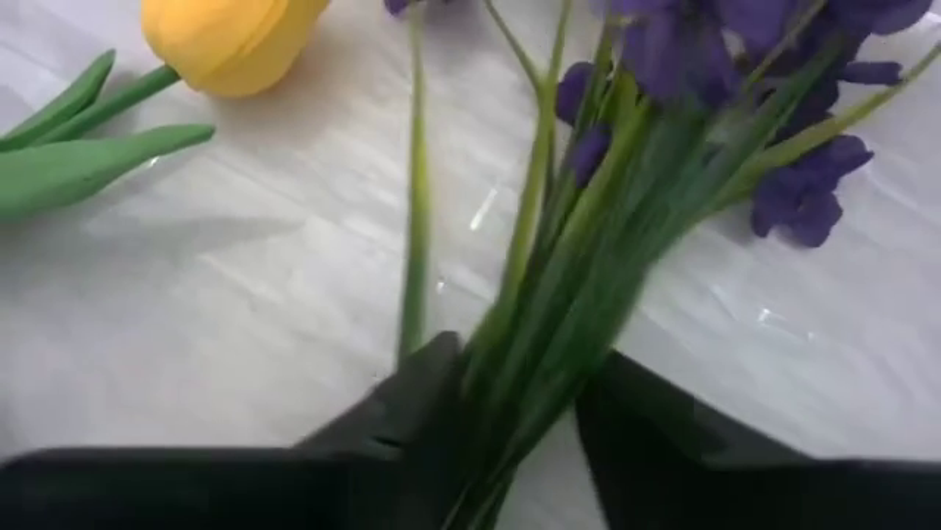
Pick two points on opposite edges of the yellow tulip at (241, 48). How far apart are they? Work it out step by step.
Actual span ≈ 3.6 cm
Opposite edges: (152, 48), (302, 48)
Span in the image = 302 − 152 = 150 px
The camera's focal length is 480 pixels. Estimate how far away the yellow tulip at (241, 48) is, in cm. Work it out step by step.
Depth = focal length × actual span / span in the image = 480 × 3.6 / 150 = 11.5 cm
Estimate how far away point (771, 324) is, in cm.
12.1
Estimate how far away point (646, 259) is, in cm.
10.8
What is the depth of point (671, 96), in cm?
10.1
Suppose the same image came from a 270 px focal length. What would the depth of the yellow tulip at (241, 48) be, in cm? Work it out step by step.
Depth = focal length × actual span / span in the image = 270 × 3.6 / 150 = 6.5 cm
